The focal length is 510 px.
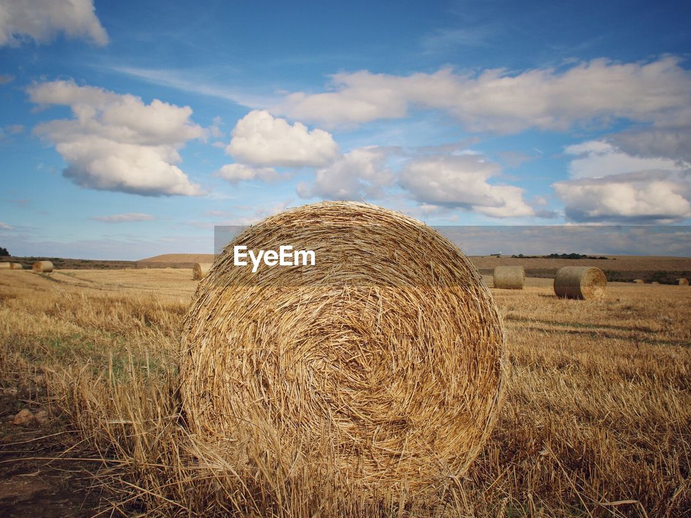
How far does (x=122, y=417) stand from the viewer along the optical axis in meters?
3.94

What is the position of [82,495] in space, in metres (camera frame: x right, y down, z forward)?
(-1.70, 1.53, 3.31)

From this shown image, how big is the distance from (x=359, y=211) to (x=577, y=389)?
9.80 feet

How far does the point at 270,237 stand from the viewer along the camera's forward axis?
400cm

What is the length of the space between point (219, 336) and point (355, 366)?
1055 mm

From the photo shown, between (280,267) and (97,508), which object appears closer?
(97,508)

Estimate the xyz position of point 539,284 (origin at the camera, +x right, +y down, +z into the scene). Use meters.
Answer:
(10.93, 1.46, 29.11)

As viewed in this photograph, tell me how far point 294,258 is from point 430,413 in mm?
1521

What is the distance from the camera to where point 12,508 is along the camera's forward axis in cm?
309

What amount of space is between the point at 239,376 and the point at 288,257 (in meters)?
0.96

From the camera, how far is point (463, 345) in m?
3.82

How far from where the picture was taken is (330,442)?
304 cm

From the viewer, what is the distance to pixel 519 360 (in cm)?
689

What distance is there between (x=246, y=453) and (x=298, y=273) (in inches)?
53.2

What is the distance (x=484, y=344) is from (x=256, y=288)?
176 cm

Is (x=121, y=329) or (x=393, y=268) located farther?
(x=121, y=329)

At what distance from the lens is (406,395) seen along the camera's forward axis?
12.3 ft

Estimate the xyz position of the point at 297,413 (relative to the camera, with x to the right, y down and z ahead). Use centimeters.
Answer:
(-35, 112, 373)

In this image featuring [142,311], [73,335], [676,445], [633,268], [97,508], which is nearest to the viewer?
[97,508]

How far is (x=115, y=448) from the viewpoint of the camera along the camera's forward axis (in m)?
3.88

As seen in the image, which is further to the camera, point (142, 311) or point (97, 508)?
point (142, 311)

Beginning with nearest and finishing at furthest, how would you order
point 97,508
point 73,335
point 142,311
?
point 97,508, point 73,335, point 142,311

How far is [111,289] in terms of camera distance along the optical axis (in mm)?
22796
